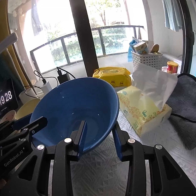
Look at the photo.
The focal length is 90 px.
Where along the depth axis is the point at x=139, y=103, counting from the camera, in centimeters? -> about 17.9 centimeters
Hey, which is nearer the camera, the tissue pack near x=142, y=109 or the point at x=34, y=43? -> the tissue pack near x=142, y=109
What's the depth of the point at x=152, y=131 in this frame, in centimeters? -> about 16.9 centimeters
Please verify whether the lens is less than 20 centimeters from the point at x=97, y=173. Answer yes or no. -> yes
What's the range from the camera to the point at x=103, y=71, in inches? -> about 12.4 inches
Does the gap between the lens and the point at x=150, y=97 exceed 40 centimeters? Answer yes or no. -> no
